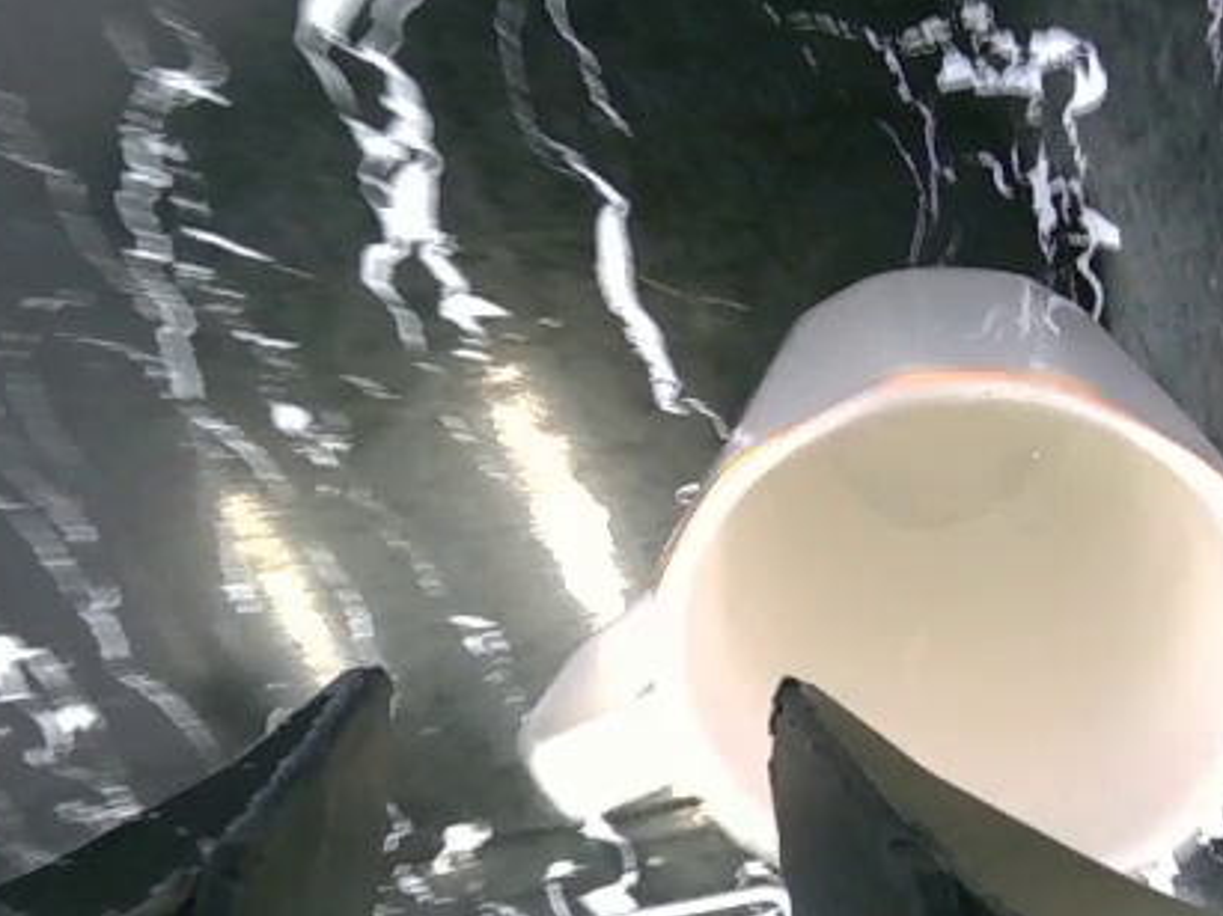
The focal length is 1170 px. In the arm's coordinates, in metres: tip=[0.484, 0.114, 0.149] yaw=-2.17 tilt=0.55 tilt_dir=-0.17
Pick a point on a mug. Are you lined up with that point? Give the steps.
Mug: pixel (956, 524)
Where the gripper would land: (724, 430)
Gap right in the image ≈ 0.052 m
Gap up in the image ≈ -0.016 m
Image right, in the arm's axes = (cos(yaw), sin(yaw)) = (cos(-2.17), sin(-2.17)) = (-0.564, -0.826)
Image up, in the arm's axes = (-sin(yaw), cos(yaw)) = (0.826, -0.564)
Move = gap right × image right + gap up × image up = 0.052 × (-0.564, -0.826) + (-0.016) × (0.826, -0.564) = (-0.043, -0.034) m
Target = tip + move = (0.484, 0.114) + (-0.043, -0.034) = (0.441, 0.080) m
Distance to move = √((-0.043)² + (-0.034)²) = 0.055 m
Lined up (within 0.02 m)? 0.055 ≥ 0.02, so no
